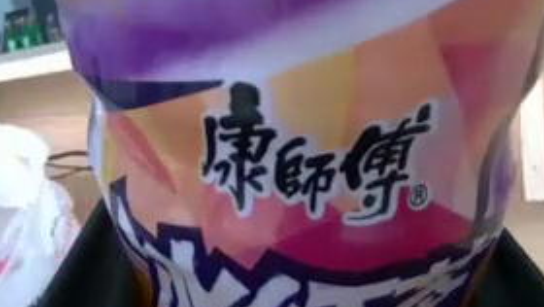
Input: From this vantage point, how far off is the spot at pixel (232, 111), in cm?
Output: approximately 6.5cm
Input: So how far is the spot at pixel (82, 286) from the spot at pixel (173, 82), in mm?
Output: approximately 43mm
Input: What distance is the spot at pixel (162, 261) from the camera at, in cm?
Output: approximately 8.0cm
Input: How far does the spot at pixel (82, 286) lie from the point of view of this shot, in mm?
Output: approximately 93mm
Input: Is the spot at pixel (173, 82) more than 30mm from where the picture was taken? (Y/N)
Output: Y
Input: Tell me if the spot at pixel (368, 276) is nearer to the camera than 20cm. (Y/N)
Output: Y
